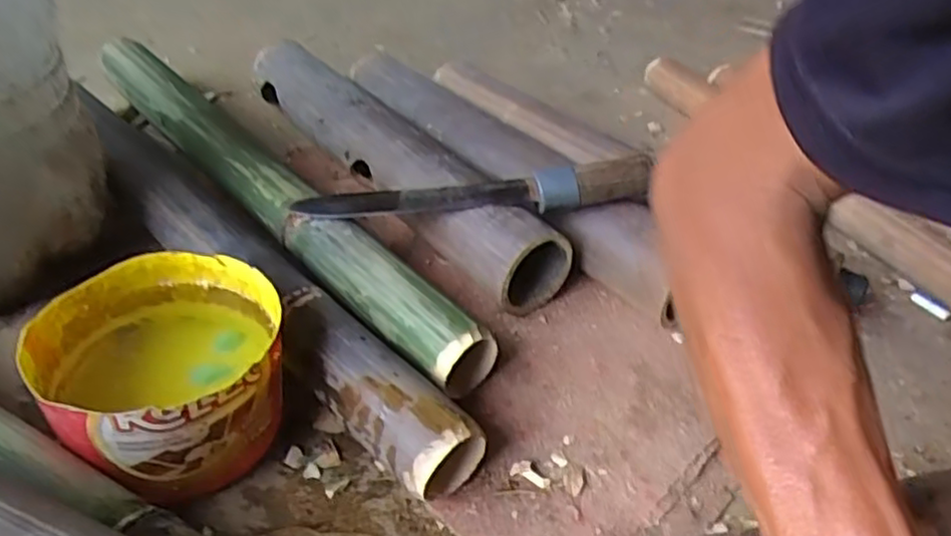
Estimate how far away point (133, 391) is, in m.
0.45
